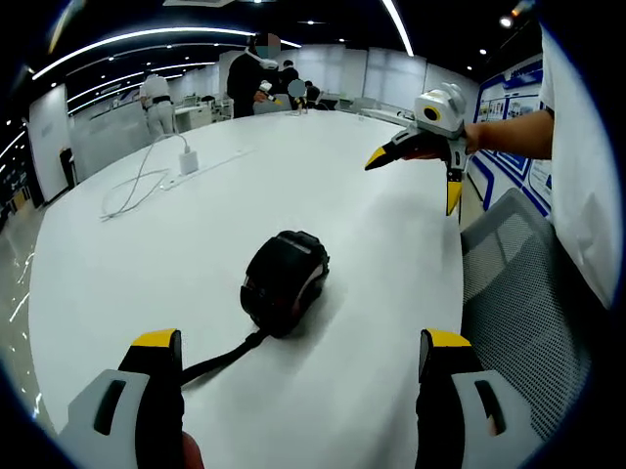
The camera's distance to point 307,307 is greater than its distance to the tape measure @ 285,279 by 51 millimeters.
The depth of point 306,239 is 166 millimeters.
Point 298,384 has a depth from the camera of 146 millimeters.
The direct distance between the tape measure @ 285,279 and point 226,252 works out to 147 millimeters.
Checking point 412,197 against point 226,252, the farther from the camera turns out to be point 412,197.
